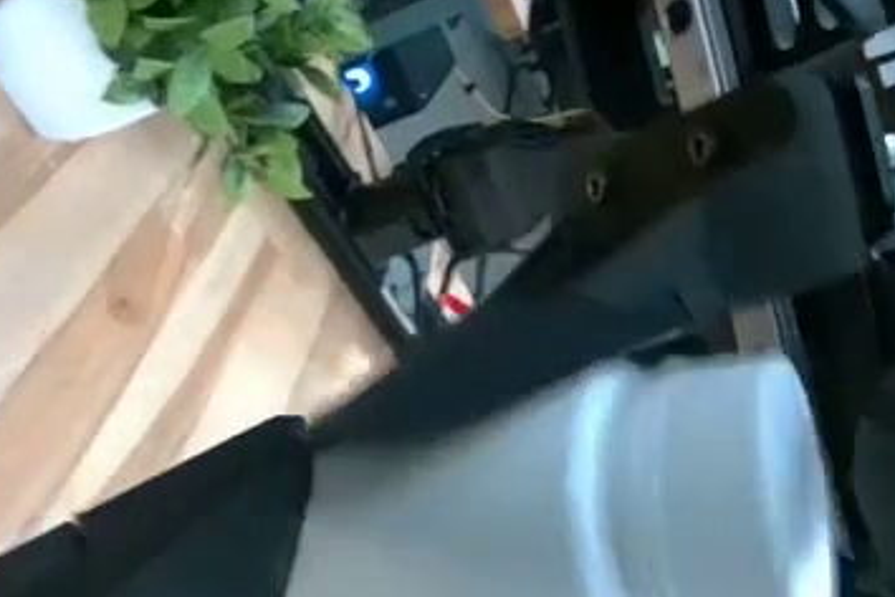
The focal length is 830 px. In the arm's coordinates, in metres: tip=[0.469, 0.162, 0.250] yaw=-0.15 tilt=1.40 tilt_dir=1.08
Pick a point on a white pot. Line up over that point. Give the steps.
White pot: pixel (51, 67)
Spot straight below the gripper: (603, 458)
Offset right in the picture ≈ -0.037 m
Offset up in the picture ≈ 0.260 m
Picture right, in the arm's axes = (cos(yaw), sin(yaw)) = (cos(-0.15), sin(-0.15)) = (0.989, -0.149)
Picture up, in the arm's axes = (-sin(yaw), cos(yaw)) = (0.149, 0.989)
Move = offset right * picture right + offset up * picture up = -0.037 * (0.989, -0.149) + 0.260 * (0.149, 0.989) = (0.002, 0.263) m
New position = tip + move = (0.469, 0.162) + (0.002, 0.263) = (0.471, 0.425) m
Length of the move = sqrt(0.002^2 + 0.263^2) = 0.263 m
Lined up before moving (within 0.02 m)? 0.263 >= 0.02, so no
